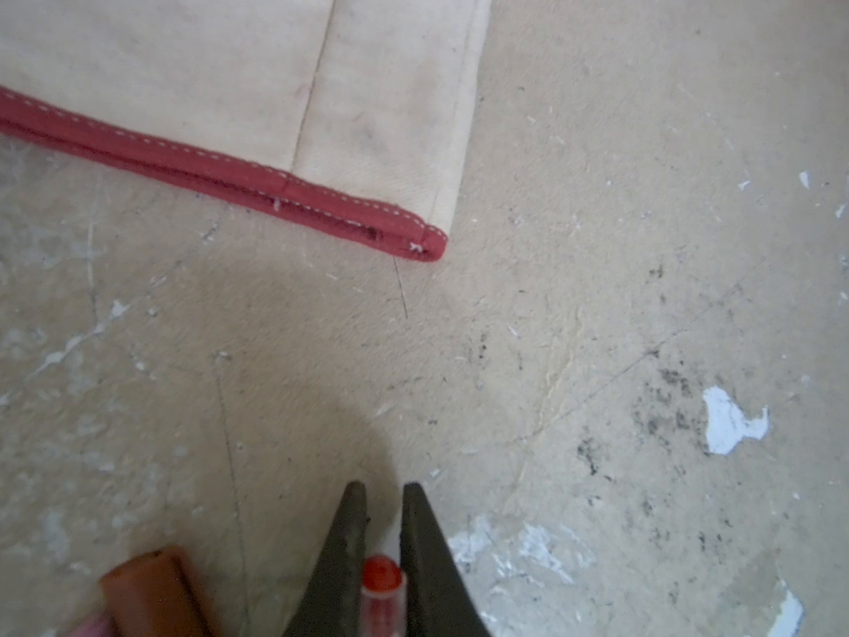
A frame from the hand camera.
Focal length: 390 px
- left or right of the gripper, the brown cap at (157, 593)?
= left
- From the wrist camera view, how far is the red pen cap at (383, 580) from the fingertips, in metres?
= 0.016
